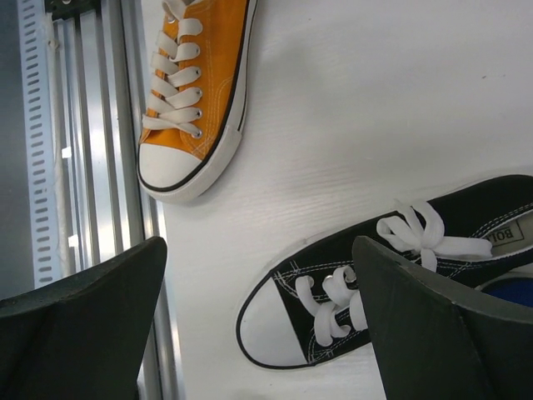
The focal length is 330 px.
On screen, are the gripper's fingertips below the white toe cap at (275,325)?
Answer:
No.
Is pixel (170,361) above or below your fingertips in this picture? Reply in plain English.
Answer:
Pixel (170,361) appears below the fingertips in the picture.
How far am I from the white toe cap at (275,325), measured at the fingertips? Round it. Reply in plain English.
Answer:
Something like 0.12m.
